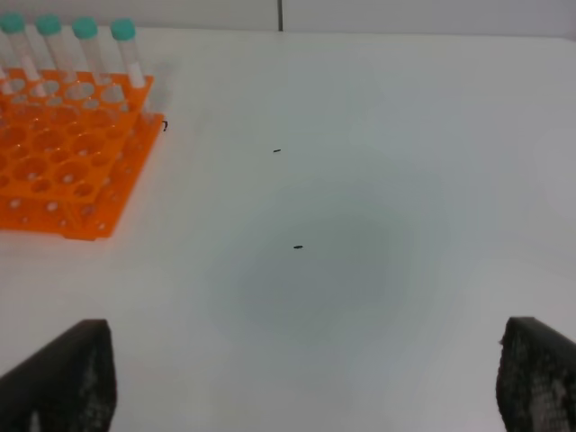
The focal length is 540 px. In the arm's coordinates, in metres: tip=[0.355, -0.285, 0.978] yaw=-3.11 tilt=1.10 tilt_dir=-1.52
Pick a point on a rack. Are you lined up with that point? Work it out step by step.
Rack: at (63, 153)
Where the gripper would land, going straight down: below the image
Error right in the image: about -0.205 m
Error up in the image: about 0.297 m
Image right, in the arm's axes = (cos(yaw), sin(yaw)) = (cos(-3.11), sin(-3.11)) = (-1.000, -0.032)
Image up, in the arm's axes = (-sin(yaw), cos(yaw)) = (0.032, -1.000)
Move = error right * image right + error up * image up = -0.205 * (-1.000, -0.032) + 0.297 * (0.032, -1.000) = (0.215, -0.290) m
Target = tip + move = (0.355, -0.285) + (0.215, -0.290) = (0.570, -0.575) m
Length of the move = sqrt(0.215^2 + (-0.290)^2) = 0.361 m
Lined up (within 0.02 m)? 0.361 >= 0.02, so no
